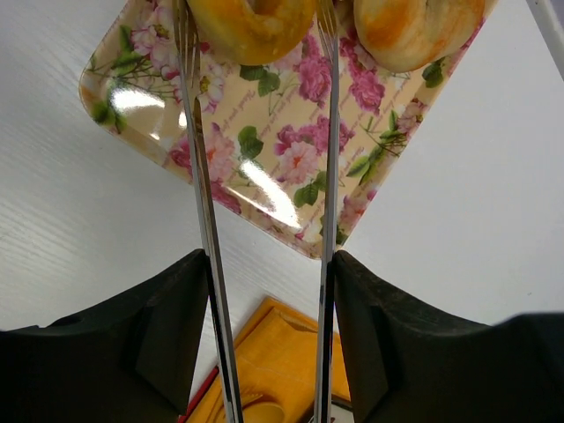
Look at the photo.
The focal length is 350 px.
The flowered tray at (x=265, y=119) lies ahead of the gripper tips, along the gripper axis, by 12.5 cm.
The bread at (x=406, y=34) lies at roughly 22.2 cm from the camera.
The arm's lateral step to align the jaws with the flowered tray at (x=265, y=119) is 0.7 cm to the left.
